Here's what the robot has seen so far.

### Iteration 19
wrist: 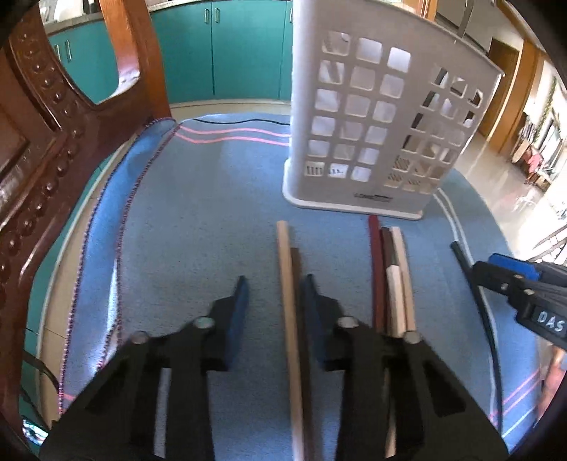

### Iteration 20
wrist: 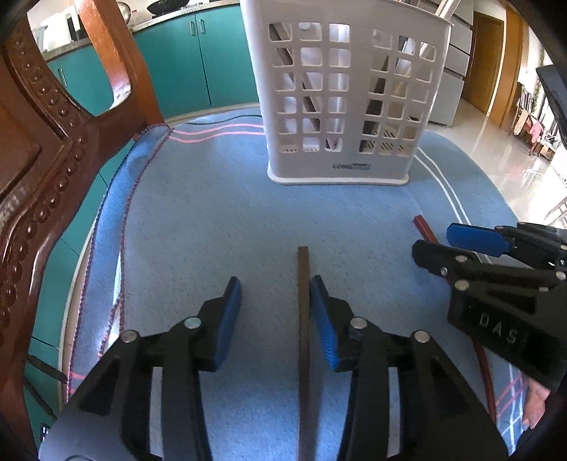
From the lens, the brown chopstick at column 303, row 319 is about 109 mm away.
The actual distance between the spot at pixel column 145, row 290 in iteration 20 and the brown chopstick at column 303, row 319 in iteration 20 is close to 100 mm.
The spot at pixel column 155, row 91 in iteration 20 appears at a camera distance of 1048 mm.
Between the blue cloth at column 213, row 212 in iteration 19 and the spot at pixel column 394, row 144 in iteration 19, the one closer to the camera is the spot at pixel column 394, row 144 in iteration 19.
